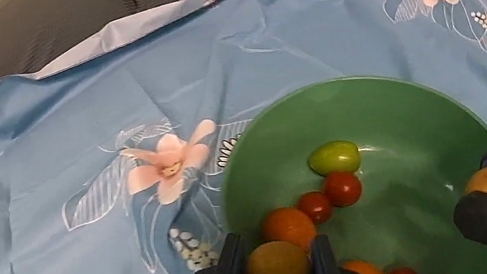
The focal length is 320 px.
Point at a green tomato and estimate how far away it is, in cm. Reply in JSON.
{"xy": [336, 156], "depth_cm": 27.2}
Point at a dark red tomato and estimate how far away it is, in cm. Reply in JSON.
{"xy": [342, 186], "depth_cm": 25.3}
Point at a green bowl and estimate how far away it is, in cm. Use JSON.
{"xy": [420, 144], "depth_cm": 26.8}
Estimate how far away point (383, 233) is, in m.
0.246
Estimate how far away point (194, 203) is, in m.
0.263
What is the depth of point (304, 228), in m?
0.223
